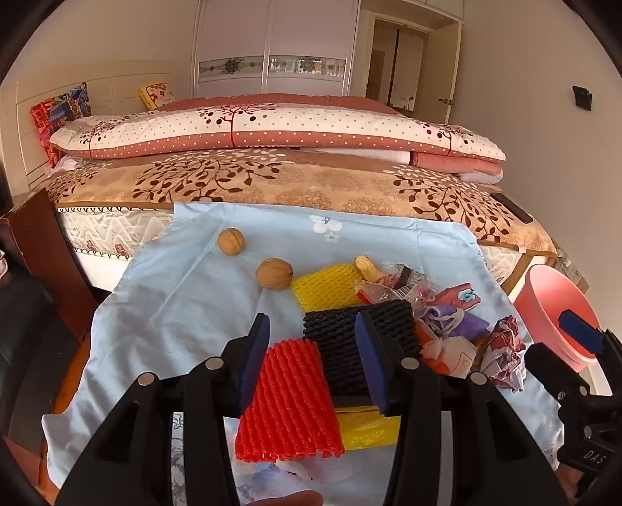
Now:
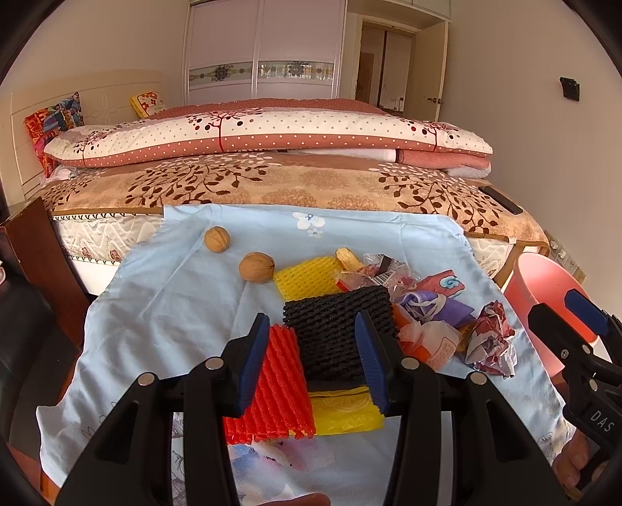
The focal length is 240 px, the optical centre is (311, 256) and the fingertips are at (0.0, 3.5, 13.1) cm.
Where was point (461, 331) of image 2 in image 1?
[477, 345]
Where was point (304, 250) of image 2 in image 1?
[322, 257]
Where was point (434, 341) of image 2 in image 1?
[453, 357]
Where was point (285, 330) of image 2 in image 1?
[306, 343]
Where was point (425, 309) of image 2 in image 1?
[444, 323]
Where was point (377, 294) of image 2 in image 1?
[401, 309]
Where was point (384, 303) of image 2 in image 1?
[408, 318]
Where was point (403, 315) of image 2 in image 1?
[425, 331]
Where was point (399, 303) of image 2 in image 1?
[419, 316]
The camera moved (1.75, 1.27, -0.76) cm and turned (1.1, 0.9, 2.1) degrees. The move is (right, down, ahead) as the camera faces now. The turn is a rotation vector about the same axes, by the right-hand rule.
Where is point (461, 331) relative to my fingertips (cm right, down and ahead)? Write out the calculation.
In image 1: (477, 345)
Lens distortion: too large to triangulate
Depth ≈ 19.6 cm
Right of the camera ≈ 14.8 cm
Down from the camera ≈ 7.4 cm
Offset = (right, down, depth) - fingertips = (14.8, 7.4, 19.6) - (0.0, 3.5, 13.1) = (14.8, 3.9, 6.5) cm
Between the fingers? no
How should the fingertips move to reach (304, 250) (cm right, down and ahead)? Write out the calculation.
In image 1: (322, 257)
Lens distortion: small
With the camera's turn undone = (322, 257) rotated by (-1.1, -0.9, -2.1) degrees = (318, 261)
Shift in x = 318 - 304 = 14 px
Pixels from centre = 318 - 311 = 7 px
Depth = (focal length × move right - pixels from centre × move ahead) / shift = (240 × 1.75 - 7 × (-0.76)) / 14 = (420 - (-5.32)) / 14 = 425.32 / 14 = 30.4 cm
Right of the camera = (x - centre x) × depth / focal length = (304 - 311) × 30.4 / 240 = -0.9 cm
Down from the camera = (y - centre y) × depth / focal length = (250 - 256) × 30.4 / 240 = -0.8 cm
Offset = (right, down, depth) - fingertips = (-0.9, -0.8, 30.4) - (0.0, 3.5, 13.1) = (-0.9, -4.3, 17.3) cm
Between the fingers? no
